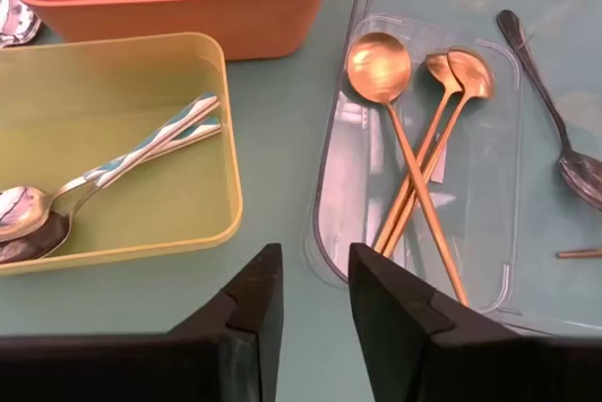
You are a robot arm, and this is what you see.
(1) If the picture were reflected across its vertical centre line, is the dark black metal spoon at [592, 179] then to the left or right of the shimmering handle at [195, 112]?
Solution: Left
(2) If the camera rolled a half turn around its lens axis, which side of the image would the shimmering handle at [195, 112] be on, left or right?
Solution: Right
(3) Left or right: which direction should I push the dark black metal spoon at [592, 179] to widen its gap from the photo's centre line?
Solution: Right
